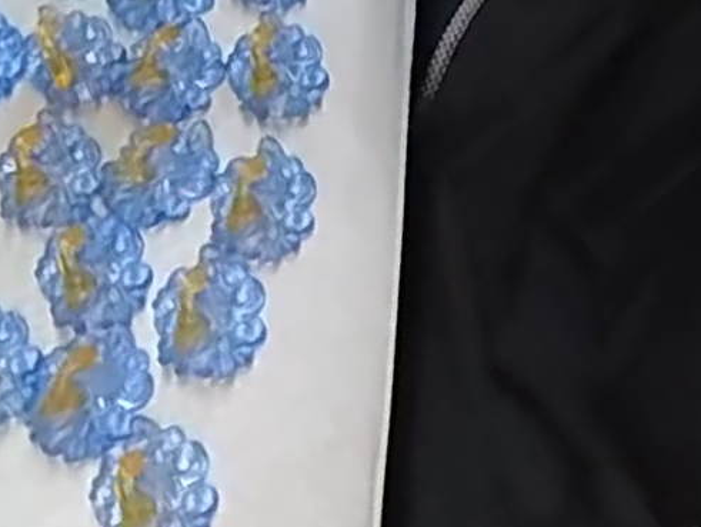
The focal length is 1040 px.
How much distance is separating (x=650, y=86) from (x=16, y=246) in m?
0.257

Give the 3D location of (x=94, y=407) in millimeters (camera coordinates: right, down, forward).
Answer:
(-69, 39, 288)

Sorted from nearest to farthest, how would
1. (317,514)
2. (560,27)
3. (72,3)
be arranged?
(317,514), (72,3), (560,27)

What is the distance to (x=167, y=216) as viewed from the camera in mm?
313

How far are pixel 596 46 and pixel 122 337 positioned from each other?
0.249m

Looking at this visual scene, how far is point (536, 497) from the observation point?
1.224 feet

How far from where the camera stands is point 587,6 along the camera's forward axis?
452 mm

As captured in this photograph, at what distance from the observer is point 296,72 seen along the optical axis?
1.086 feet

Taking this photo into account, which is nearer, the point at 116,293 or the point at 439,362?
the point at 116,293

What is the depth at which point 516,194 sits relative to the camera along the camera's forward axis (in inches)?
16.34

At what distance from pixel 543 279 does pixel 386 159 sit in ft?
0.366

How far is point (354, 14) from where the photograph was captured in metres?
0.339

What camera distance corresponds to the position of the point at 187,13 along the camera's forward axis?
341 mm

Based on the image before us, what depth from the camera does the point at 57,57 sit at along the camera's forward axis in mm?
325

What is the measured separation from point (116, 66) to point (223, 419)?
121 mm

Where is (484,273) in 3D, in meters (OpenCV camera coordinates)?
(0.053, 0.004, 0.408)

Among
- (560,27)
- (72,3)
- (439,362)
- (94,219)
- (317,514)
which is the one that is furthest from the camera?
(560,27)

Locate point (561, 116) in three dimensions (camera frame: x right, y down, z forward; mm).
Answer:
(88, -61, 428)

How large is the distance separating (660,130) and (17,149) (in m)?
0.245

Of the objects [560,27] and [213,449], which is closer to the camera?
[213,449]

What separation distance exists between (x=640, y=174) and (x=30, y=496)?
25.3 cm

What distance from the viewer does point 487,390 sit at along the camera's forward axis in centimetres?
39.2

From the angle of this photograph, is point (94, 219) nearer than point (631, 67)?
Yes
